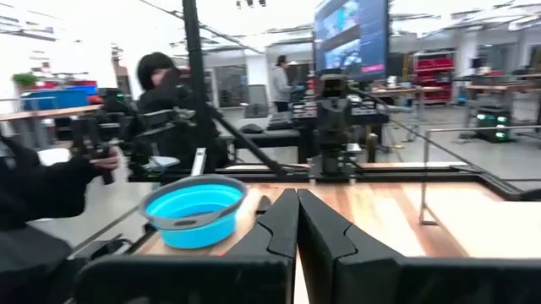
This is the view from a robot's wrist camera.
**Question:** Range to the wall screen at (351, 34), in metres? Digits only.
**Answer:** 1.14

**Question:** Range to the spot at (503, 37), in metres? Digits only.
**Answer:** 4.62

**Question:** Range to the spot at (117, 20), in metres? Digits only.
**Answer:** 4.08

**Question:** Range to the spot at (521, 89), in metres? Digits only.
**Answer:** 3.99

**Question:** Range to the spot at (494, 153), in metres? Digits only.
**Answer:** 3.70

